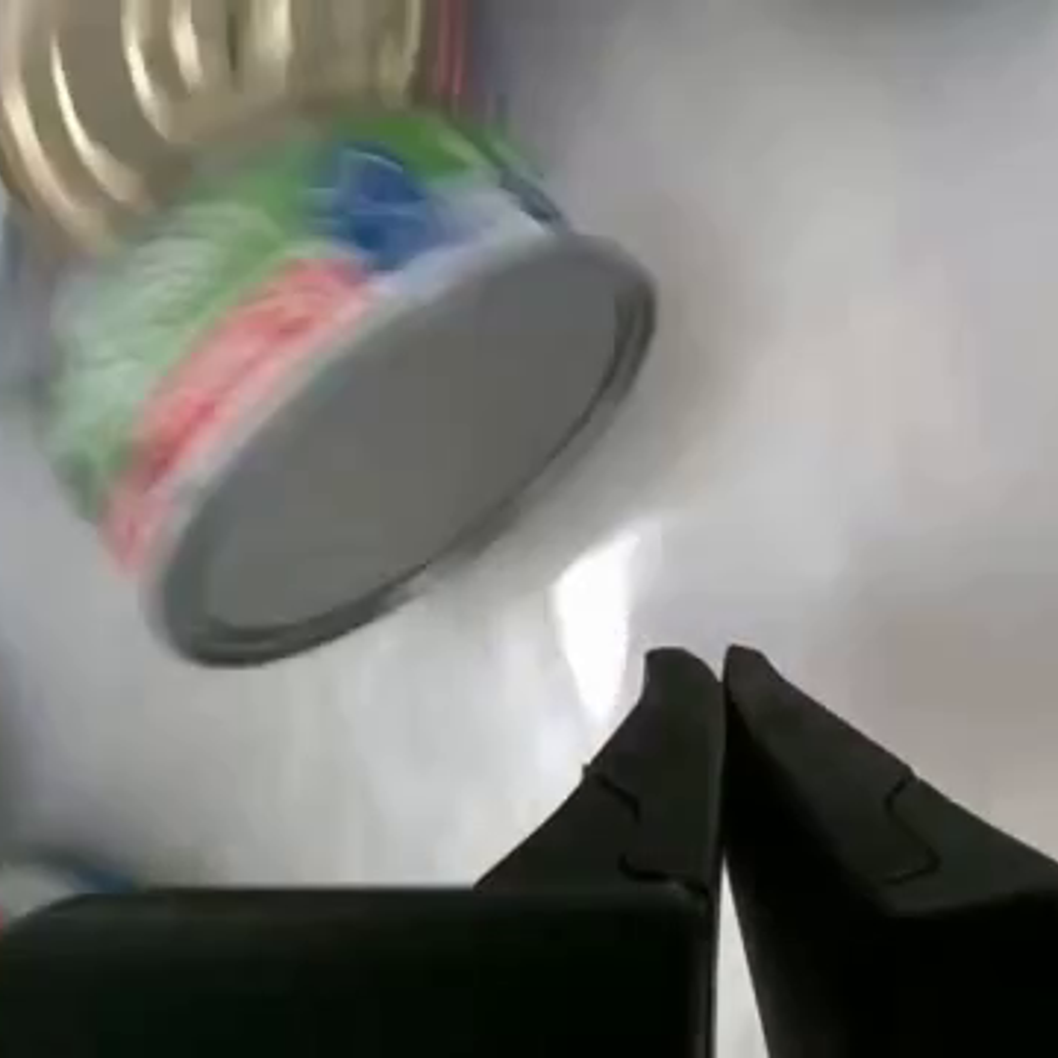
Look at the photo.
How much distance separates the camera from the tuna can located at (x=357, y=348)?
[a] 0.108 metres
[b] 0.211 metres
a
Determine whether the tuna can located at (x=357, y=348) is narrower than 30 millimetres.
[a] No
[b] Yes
a
